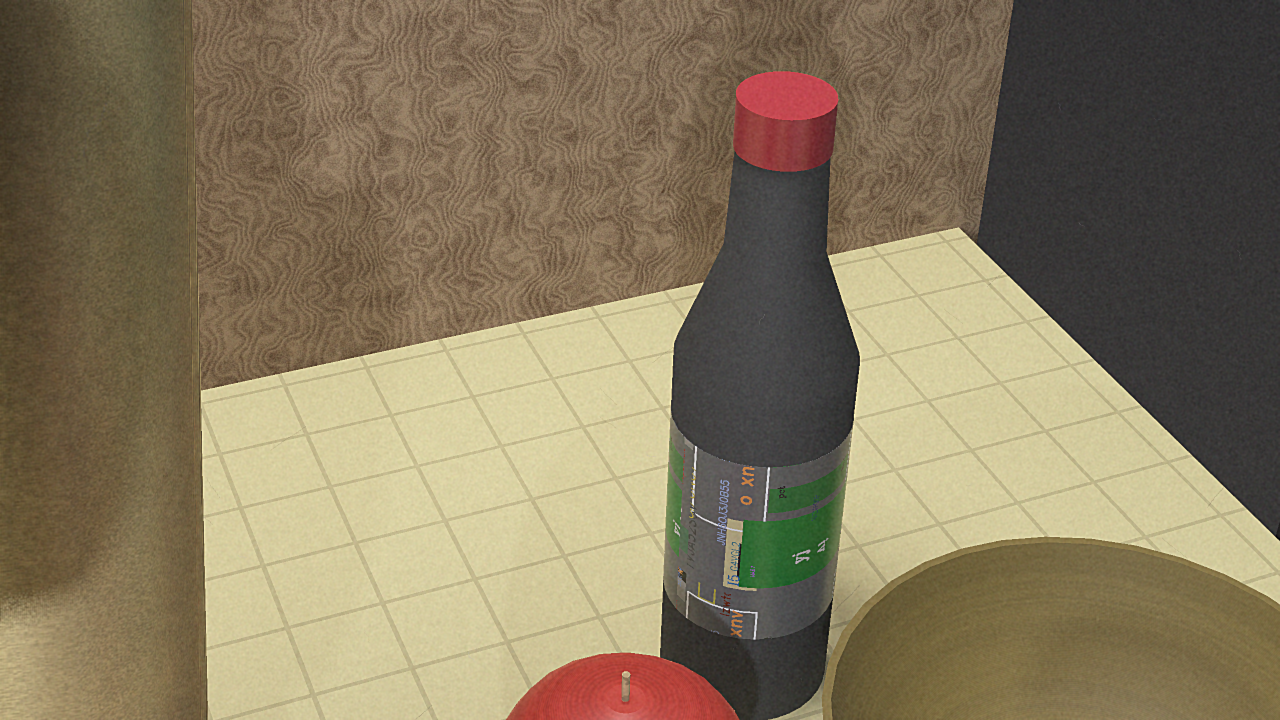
the point at [32, 430] camera range = 0.346 m
additional distance the point at [1055, 574] beyond the point at [175, 215] = 0.328 m
closer: the bottle near [762, 418] or the point at [886, 479] = The bottle near [762, 418]
estimated depth of the point at [895, 661] = 0.659 m
the point at [721, 641] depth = 0.656 m
distance from camera to the point at [1229, 717] = 0.660 m
